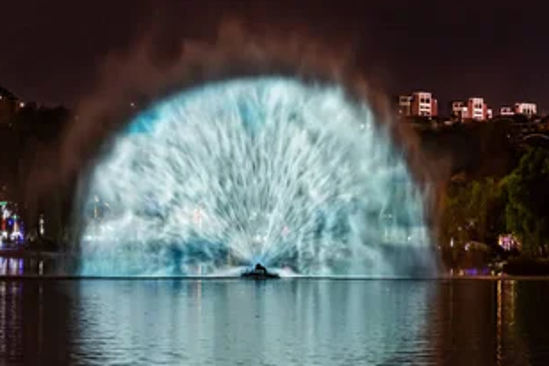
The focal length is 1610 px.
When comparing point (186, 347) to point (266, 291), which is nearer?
point (186, 347)

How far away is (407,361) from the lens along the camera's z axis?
3520cm

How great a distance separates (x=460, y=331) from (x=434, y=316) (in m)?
7.10

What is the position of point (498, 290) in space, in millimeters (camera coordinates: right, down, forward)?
(10812, 5166, 77559)

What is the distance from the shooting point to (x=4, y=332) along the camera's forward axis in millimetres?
43088

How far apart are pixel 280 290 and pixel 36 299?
12.2m

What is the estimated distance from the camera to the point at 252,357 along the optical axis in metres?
35.4

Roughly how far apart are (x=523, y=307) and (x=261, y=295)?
11340 millimetres

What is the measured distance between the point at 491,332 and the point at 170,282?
3583 centimetres

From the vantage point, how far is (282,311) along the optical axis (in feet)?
175

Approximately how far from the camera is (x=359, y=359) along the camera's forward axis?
3529 centimetres

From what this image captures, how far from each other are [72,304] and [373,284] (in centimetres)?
2306

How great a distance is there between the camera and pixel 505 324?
49.4 meters

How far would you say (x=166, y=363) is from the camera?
112 ft

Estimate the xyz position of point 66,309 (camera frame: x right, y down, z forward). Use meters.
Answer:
(-7.02, 4.28, 54.62)

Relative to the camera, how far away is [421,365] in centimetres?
3445

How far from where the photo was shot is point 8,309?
54948 mm

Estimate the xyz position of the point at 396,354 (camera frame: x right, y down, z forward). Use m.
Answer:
(2.81, 3.94, 36.92)

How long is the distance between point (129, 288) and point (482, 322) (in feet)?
85.2
